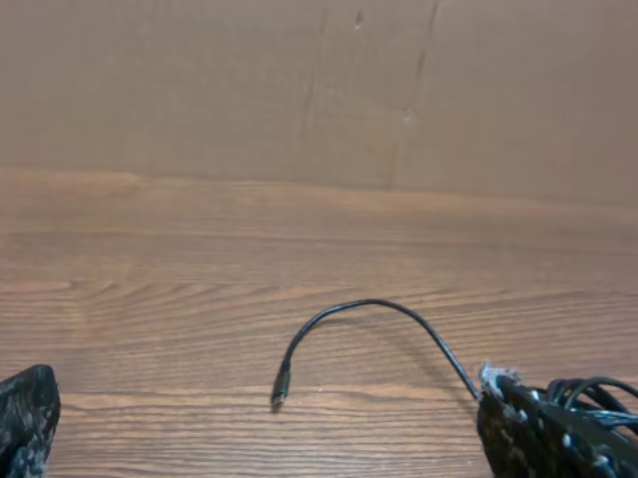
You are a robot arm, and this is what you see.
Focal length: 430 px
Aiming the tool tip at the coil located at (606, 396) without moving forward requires twenty-three centimetres to the right and sixteen centimetres down.
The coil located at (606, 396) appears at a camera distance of thirty centimetres.
